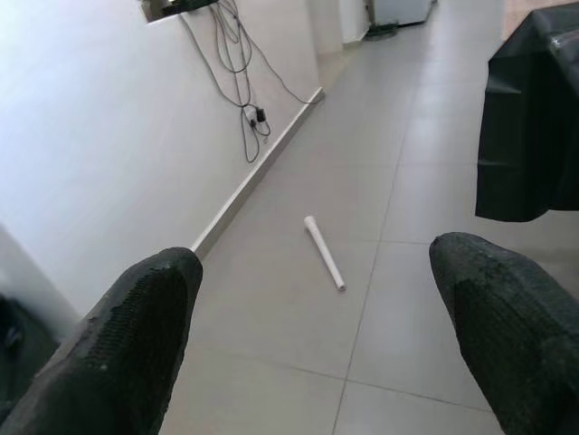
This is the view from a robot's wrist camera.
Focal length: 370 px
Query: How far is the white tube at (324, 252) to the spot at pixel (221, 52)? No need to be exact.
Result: 871 millimeters
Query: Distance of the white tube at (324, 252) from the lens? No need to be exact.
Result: 1289 millimeters
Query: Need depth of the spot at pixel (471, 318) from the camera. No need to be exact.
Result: 78 millimeters
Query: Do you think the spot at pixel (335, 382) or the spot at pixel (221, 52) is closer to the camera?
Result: the spot at pixel (335, 382)
